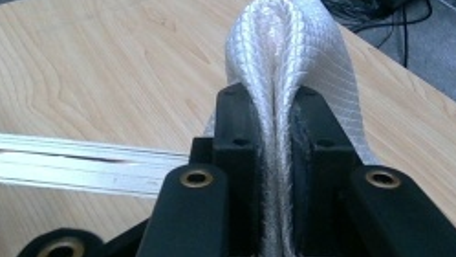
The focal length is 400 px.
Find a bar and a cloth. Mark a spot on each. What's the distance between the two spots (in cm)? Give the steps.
Bar: pixel (21, 149), depth ≈ 11.9 cm
Cloth: pixel (292, 44), depth ≈ 10.9 cm
Gap in the image plane ≈ 8.5 cm
Depth gap = 11.9 - 10.9 = 1.0 cm
Total distance = sqrt(gap in the image plane^2 + depth gap^2) = sqrt(8.5^2 + 1.0^2) = 8.6 cm
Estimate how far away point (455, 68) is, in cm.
146.2
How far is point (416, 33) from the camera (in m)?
1.60
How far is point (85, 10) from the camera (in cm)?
50.9
